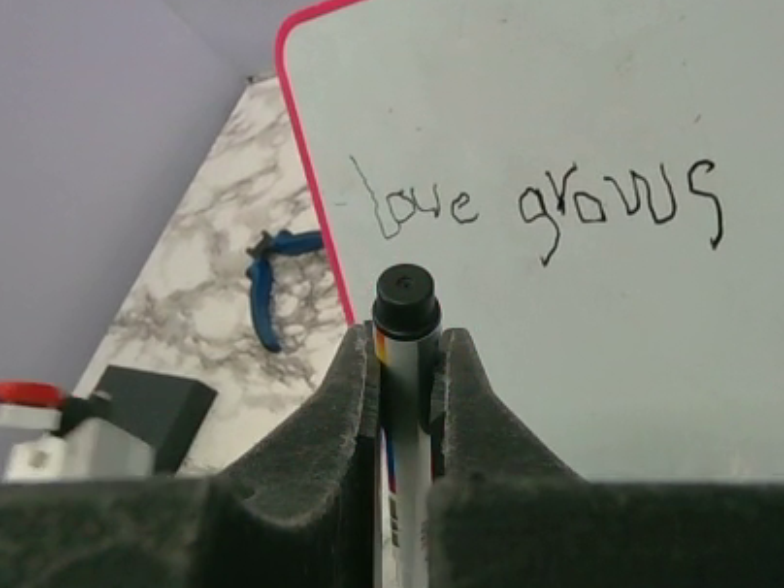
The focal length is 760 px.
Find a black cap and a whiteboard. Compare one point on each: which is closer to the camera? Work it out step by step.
Black cap: at (404, 309), depth ≈ 11.2 cm
Whiteboard: at (711, 140), depth ≈ 27.6 cm
Compare the depths: 11.2 < 27.6
Answer: black cap
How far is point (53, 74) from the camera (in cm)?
84.9
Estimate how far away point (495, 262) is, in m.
0.354
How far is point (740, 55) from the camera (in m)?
0.261
